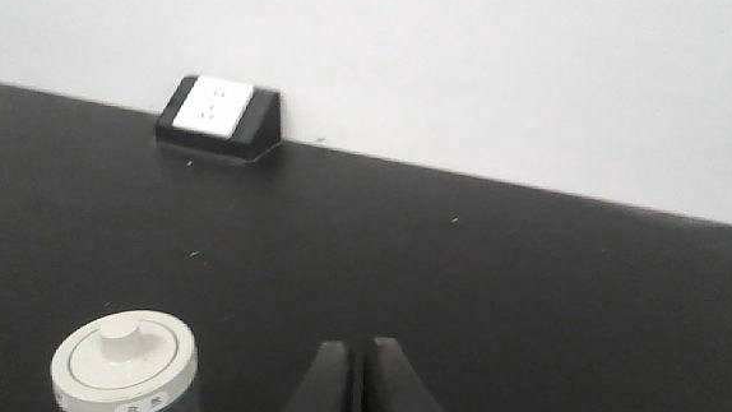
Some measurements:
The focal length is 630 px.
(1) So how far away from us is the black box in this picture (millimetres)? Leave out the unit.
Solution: 821
